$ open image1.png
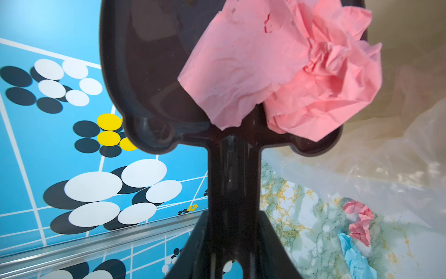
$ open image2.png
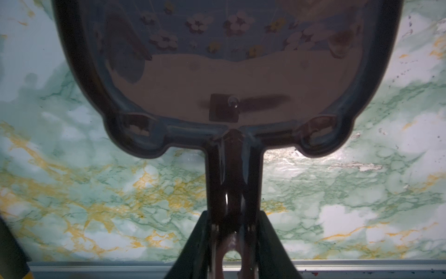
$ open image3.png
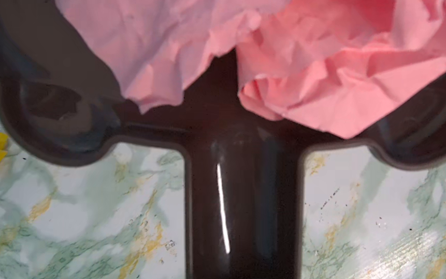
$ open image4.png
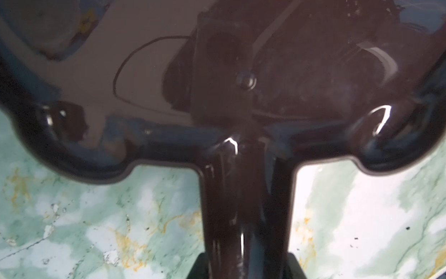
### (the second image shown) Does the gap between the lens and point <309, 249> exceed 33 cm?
No.

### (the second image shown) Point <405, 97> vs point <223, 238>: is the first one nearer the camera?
No.

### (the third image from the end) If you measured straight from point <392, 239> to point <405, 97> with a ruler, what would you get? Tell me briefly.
Estimated: 14 cm.

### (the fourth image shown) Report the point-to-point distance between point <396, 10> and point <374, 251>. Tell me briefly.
14 cm

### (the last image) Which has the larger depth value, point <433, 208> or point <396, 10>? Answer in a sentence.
Point <433, 208> lies farther out.

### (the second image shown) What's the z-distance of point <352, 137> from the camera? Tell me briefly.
Maybe 13 cm.

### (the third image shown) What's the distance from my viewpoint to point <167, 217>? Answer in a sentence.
I'd estimate 35 cm.

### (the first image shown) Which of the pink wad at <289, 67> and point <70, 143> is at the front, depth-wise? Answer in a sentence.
The pink wad at <289, 67> is the nearer one.

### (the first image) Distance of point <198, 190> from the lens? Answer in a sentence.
It's about 49 cm away.

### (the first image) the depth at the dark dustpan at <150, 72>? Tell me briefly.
Maybe 9 cm.

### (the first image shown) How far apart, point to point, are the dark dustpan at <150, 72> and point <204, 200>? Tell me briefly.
Around 52 cm, point to point.

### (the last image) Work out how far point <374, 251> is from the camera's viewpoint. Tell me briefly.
Approximately 15 cm.

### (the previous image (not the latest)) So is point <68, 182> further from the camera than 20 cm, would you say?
Yes.

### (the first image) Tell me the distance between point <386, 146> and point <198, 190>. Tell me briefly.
Around 48 cm, point to point.

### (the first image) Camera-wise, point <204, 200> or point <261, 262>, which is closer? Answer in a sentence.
Point <261, 262> is nearer the lens.

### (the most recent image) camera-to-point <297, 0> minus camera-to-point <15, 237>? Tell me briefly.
Around -8 cm, I think.

